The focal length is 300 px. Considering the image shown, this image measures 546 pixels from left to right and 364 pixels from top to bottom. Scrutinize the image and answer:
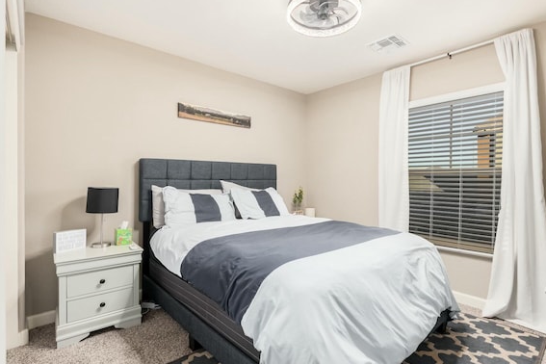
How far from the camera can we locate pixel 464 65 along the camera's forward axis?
2.99m

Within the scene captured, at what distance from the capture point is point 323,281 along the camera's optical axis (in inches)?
56.8

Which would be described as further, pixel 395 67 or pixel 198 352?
pixel 395 67

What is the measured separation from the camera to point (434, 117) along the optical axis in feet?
10.7

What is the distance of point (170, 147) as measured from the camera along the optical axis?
3.37m

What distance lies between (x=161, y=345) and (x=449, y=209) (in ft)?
10.0

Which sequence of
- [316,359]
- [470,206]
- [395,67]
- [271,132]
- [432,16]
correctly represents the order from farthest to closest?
[271,132]
[395,67]
[470,206]
[432,16]
[316,359]

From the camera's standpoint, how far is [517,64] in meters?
2.60

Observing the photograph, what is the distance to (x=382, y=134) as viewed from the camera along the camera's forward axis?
11.9 feet

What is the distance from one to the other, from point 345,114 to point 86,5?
308cm

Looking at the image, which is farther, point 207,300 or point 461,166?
point 461,166

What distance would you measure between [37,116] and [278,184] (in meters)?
2.82

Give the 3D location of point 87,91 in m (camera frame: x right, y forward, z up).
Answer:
(-1.72, 2.86, 0.85)

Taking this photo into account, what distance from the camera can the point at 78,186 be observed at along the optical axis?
9.20ft

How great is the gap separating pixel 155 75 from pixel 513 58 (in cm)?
351

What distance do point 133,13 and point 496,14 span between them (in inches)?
120

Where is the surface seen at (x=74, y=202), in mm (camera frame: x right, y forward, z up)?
(-1790, 2776, -188)

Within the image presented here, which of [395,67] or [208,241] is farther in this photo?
[395,67]

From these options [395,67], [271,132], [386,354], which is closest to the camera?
[386,354]

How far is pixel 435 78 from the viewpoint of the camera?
10.6ft

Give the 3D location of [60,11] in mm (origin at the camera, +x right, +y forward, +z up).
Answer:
(-1775, 2586, 1430)

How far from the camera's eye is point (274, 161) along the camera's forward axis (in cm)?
436

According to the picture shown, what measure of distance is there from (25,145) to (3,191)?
266 centimetres
